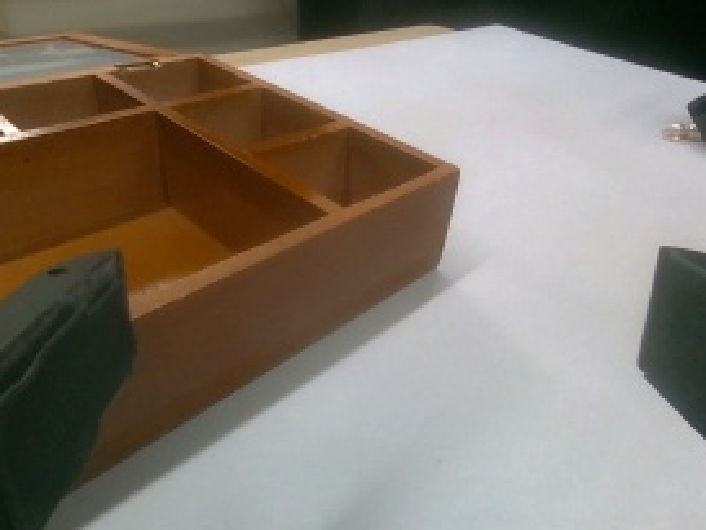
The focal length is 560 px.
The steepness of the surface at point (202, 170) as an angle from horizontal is 89 deg.
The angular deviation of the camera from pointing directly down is 53 deg.
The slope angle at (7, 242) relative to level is 82 deg.
